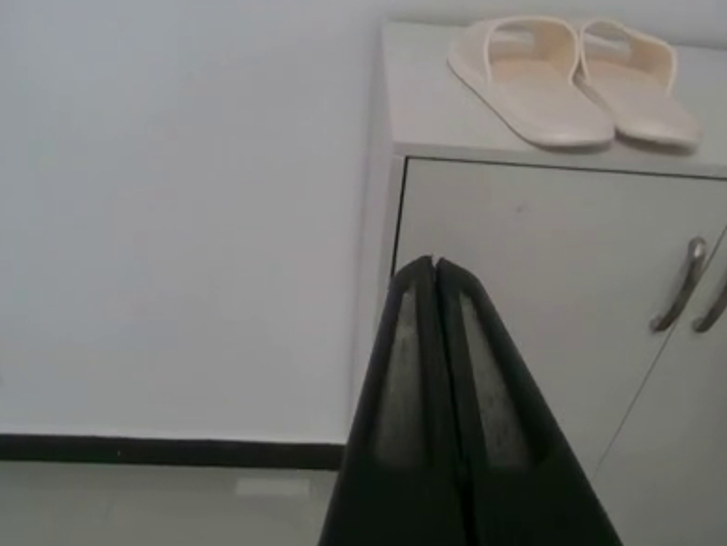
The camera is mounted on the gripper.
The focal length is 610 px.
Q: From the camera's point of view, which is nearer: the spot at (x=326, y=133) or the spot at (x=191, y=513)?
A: The spot at (x=326, y=133)
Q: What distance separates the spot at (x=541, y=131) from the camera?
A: 33.7cm
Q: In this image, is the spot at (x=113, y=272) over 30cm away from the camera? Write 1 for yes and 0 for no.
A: 1
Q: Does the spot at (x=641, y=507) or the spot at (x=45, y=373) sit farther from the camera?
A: The spot at (x=45, y=373)
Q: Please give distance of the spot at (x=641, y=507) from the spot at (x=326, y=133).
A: 47.3cm
